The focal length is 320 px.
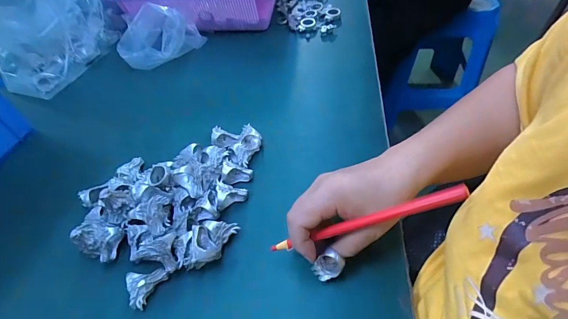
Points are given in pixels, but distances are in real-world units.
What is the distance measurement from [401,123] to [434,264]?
3.189ft

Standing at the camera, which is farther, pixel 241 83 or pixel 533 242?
pixel 241 83

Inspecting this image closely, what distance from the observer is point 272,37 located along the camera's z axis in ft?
1.785

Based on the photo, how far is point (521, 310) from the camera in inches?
6.56

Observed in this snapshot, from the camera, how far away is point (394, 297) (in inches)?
11.82

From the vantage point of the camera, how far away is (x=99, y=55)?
569 millimetres

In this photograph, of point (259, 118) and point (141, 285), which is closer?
point (141, 285)

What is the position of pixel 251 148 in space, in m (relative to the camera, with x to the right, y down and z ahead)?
(-0.040, -0.013, 0.394)

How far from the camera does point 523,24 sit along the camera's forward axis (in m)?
1.288

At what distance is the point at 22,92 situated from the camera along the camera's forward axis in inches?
19.86

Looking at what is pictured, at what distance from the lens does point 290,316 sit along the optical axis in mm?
312

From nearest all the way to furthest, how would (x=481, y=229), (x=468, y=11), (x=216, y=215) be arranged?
(x=481, y=229)
(x=216, y=215)
(x=468, y=11)

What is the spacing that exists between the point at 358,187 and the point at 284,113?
358 mm

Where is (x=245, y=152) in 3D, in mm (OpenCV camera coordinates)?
(-46, -8, 386)

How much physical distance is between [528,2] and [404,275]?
1869 mm

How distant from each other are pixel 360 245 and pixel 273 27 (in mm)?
419

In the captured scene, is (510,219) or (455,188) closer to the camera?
(510,219)

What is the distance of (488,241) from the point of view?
195 mm

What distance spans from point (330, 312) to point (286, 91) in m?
0.381

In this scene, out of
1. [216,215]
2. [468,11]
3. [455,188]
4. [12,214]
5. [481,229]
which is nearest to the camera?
[481,229]

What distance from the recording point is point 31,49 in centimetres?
53.8

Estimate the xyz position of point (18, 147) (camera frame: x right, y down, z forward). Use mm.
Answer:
(-365, -17, 445)
